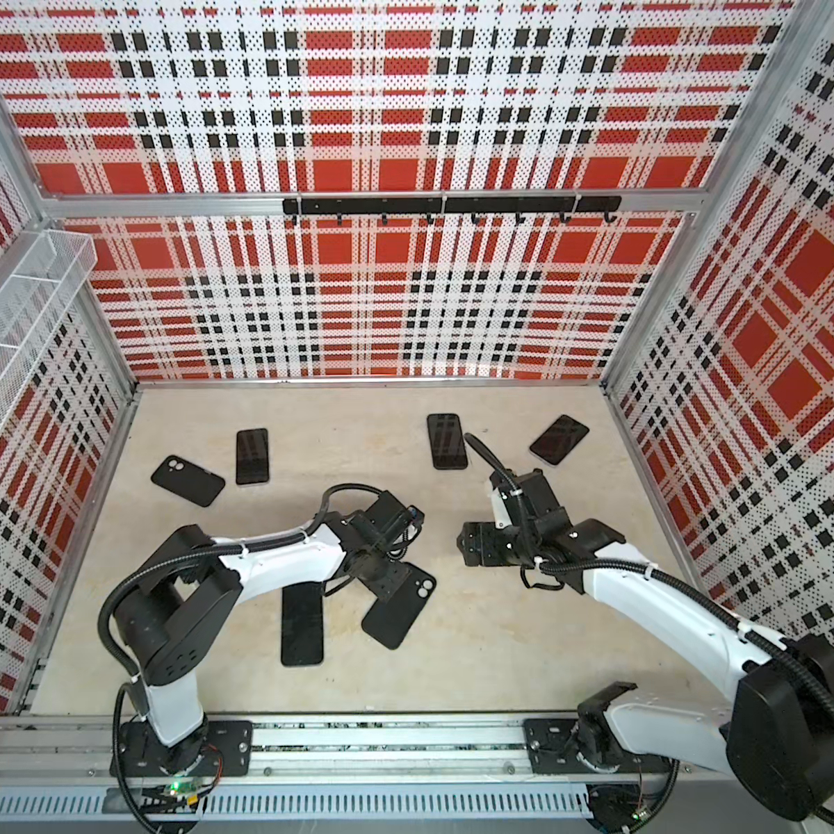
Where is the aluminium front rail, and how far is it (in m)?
(48, 747), 0.764 m
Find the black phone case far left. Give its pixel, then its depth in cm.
(180, 475), 106.7 cm
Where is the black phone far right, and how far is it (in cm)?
(566, 434), 116.0 cm
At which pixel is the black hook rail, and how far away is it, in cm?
(293, 207), 89.1 cm
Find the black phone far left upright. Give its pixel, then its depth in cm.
(253, 461), 107.8 cm
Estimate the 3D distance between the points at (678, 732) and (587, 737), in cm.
15.7
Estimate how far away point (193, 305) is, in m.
1.115
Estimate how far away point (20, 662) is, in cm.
86.8
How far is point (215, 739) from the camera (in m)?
0.751
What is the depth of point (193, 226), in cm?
96.6
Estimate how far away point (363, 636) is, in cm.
85.7
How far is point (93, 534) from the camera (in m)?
0.986
